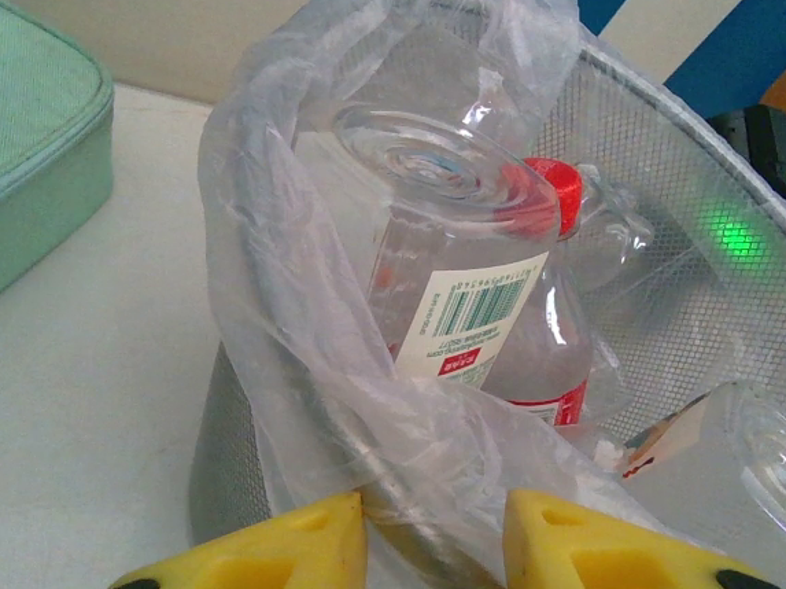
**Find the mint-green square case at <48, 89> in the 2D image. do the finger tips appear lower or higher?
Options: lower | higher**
lower

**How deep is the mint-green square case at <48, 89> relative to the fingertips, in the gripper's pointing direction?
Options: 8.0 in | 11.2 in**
11.2 in

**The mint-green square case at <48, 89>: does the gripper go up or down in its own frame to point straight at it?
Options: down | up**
up

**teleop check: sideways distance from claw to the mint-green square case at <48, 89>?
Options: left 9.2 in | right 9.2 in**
left 9.2 in

